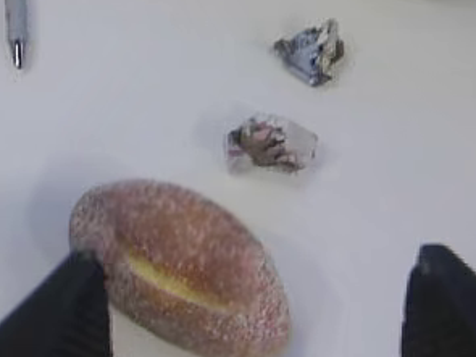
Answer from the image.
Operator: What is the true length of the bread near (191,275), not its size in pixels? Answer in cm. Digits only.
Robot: 11.3
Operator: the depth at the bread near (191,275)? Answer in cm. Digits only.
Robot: 33.5
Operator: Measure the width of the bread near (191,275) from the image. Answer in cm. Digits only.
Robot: 5.9
